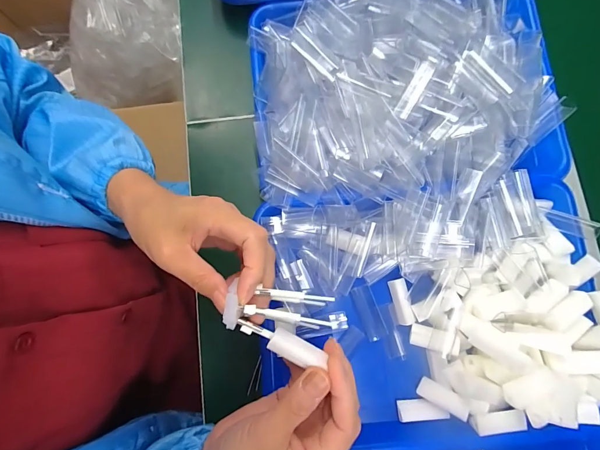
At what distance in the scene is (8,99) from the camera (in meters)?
0.26

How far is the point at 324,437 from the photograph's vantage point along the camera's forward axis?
0.741ft

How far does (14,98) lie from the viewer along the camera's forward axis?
0.903ft

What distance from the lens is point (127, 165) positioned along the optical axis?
28.2 cm

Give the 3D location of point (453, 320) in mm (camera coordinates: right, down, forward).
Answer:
(150, 93, 320)

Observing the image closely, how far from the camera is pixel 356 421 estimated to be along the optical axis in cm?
21.8

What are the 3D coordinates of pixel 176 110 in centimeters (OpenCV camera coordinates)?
(-23.5, -21.8, 62.6)

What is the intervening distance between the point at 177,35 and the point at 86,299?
1.590 feet

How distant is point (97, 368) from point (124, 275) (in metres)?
0.07

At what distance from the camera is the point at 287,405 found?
224mm

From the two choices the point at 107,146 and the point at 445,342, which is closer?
the point at 107,146

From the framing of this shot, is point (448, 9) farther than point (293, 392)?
Yes

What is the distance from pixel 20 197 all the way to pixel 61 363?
112 mm

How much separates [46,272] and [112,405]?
12.3 cm

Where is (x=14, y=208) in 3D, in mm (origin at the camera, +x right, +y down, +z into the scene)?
(-172, -10, 199)

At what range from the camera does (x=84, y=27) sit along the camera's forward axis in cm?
57.6

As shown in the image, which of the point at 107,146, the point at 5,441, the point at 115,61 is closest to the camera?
the point at 5,441

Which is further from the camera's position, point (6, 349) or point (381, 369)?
point (381, 369)

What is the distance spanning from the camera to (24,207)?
205mm

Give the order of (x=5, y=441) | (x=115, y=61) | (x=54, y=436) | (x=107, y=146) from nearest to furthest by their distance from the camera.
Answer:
(x=5, y=441) < (x=54, y=436) < (x=107, y=146) < (x=115, y=61)

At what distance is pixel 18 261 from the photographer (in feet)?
0.66

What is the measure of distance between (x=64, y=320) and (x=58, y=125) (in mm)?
163

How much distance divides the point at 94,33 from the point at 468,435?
0.78 meters
